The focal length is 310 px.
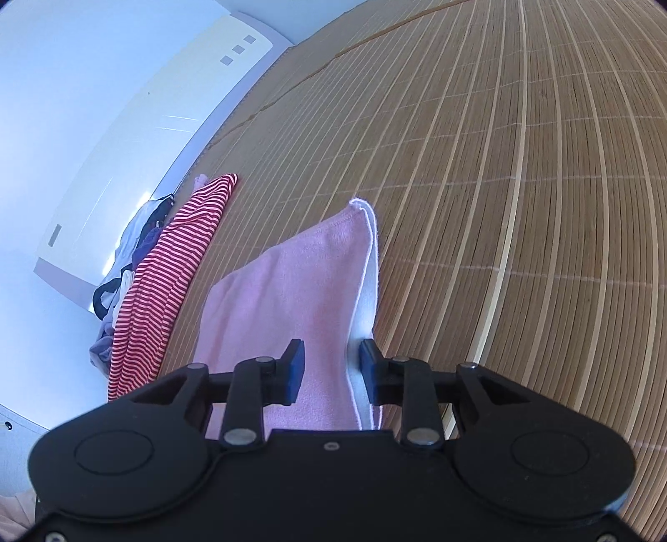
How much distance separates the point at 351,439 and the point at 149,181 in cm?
153.6

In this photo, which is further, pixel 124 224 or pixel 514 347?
pixel 124 224

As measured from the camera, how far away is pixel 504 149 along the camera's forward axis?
0.580ft

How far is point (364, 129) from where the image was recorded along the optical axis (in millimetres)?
321

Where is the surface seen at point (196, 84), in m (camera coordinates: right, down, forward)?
(-0.709, -0.996, 1.307)

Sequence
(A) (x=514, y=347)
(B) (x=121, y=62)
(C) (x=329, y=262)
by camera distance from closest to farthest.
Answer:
(A) (x=514, y=347)
(C) (x=329, y=262)
(B) (x=121, y=62)

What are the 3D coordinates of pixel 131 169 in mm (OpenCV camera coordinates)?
(-944, -489, 1189)

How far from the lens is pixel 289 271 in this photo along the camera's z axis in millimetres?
217

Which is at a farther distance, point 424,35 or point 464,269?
point 424,35

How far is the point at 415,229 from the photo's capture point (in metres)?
0.203

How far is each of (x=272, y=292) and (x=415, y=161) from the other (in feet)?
0.502

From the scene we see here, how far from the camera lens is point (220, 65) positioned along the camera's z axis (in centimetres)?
135.5

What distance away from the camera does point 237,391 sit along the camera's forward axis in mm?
77

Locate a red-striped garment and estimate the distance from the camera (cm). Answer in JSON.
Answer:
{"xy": [166, 271], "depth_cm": 51.4}

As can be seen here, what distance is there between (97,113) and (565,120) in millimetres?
1772

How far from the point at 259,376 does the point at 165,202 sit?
1.323m

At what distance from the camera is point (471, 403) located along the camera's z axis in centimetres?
6.8

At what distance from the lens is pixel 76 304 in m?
1.070
